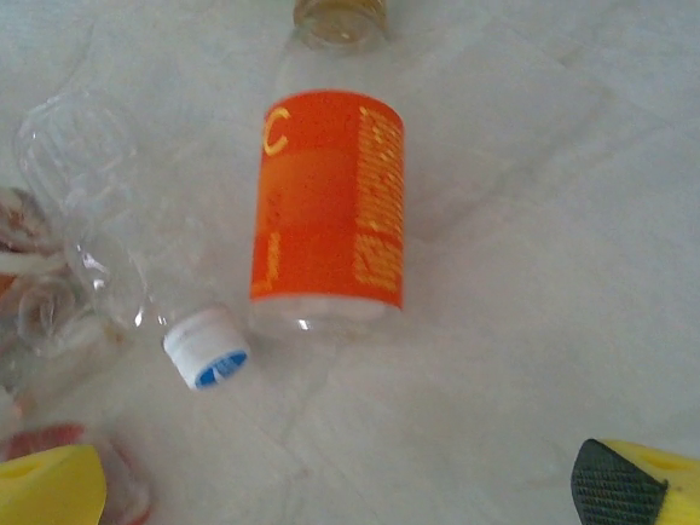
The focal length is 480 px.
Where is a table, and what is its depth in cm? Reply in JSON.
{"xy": [530, 299], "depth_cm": 18.5}
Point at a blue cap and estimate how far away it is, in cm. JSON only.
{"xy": [206, 356], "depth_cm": 18.9}
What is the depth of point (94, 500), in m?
0.091
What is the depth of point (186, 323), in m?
0.193
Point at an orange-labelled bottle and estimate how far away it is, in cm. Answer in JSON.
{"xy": [329, 214], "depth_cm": 16.0}
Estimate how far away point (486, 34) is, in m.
0.207
